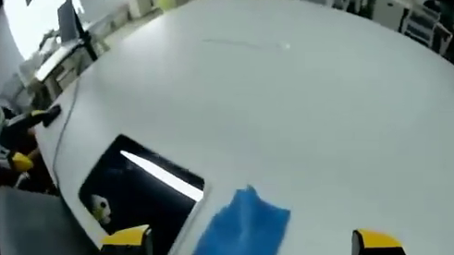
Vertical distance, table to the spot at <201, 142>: 0.0 centimetres
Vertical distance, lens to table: 25.3 centimetres
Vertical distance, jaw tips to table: 11.6 centimetres
